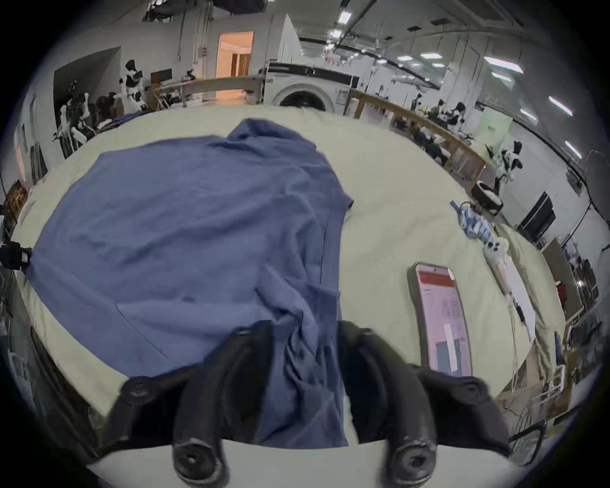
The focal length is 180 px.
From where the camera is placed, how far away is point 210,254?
0.160m

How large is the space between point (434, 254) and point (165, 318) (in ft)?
1.095

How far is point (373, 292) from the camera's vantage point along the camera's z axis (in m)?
0.174

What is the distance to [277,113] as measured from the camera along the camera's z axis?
574 mm

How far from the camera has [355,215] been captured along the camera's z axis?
240 millimetres

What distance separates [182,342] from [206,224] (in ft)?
0.401

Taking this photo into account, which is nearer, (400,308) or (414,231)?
(400,308)

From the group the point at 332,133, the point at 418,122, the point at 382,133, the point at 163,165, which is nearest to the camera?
the point at 163,165

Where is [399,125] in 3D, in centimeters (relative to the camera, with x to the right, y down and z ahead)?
(307.2, -382.7, 450.8)

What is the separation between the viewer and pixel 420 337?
0.148 meters

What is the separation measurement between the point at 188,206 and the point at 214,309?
0.139 meters

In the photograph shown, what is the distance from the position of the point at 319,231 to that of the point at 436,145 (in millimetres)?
4260

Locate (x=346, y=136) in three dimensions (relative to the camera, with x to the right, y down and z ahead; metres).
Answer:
(0.128, -0.333, 0.484)

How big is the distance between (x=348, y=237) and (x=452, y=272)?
17.8 cm

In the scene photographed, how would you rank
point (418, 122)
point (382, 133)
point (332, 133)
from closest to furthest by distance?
1. point (332, 133)
2. point (382, 133)
3. point (418, 122)

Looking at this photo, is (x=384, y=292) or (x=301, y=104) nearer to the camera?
(x=384, y=292)

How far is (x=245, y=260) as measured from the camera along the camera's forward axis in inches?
6.39

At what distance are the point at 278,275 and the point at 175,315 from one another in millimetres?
98

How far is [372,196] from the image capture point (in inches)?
11.01

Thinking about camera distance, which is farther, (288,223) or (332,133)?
(332,133)

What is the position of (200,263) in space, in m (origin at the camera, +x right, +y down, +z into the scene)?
(-0.099, 0.018, 0.153)

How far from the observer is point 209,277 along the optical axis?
0.147 meters

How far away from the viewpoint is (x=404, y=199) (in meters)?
0.301
